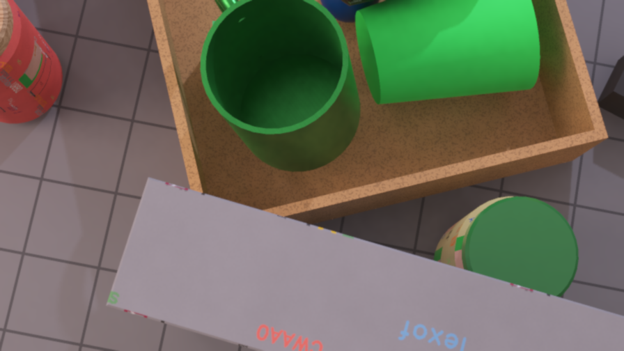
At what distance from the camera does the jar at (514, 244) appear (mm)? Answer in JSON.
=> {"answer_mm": 544}
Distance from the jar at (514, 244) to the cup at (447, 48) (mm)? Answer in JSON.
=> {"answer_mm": 133}
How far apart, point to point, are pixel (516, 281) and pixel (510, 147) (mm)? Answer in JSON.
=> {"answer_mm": 148}
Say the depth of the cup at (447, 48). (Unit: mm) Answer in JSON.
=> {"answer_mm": 593}
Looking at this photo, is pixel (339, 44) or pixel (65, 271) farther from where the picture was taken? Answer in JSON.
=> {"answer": "pixel (65, 271)"}
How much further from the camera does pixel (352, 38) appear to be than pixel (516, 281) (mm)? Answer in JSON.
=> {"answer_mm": 134}
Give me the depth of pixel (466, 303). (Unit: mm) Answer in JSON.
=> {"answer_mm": 366}
